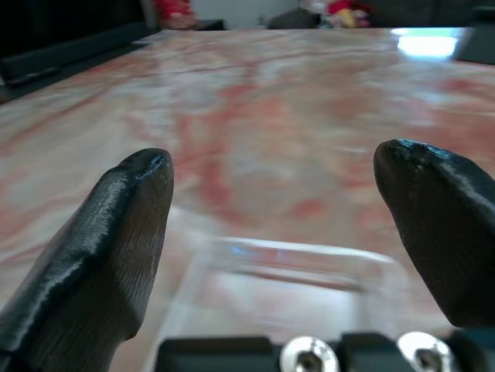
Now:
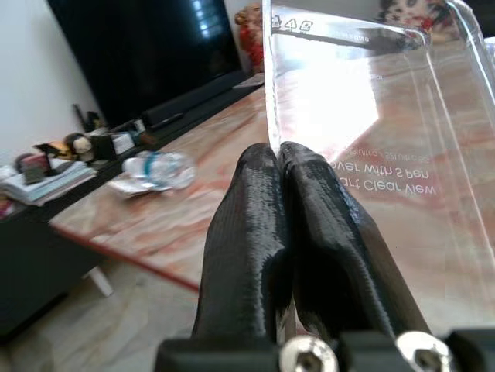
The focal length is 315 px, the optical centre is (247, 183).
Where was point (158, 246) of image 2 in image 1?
out of view
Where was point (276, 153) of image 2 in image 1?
moved
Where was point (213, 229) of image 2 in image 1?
on the gripper
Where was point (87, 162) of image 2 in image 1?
out of view
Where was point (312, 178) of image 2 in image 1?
moved
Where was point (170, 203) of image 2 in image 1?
out of view
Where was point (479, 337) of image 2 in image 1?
on the gripper
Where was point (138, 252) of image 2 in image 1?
out of view
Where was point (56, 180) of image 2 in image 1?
out of view
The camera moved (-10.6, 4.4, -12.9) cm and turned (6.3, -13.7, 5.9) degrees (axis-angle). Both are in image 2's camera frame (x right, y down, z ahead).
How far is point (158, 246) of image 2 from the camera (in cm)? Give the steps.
In image 1: out of view, so can't triangulate
Depth by eye ≈ 36.2 cm
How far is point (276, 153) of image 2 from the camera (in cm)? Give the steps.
In image 1: it moved, so can't triangulate
Depth by eye ≈ 8.6 cm
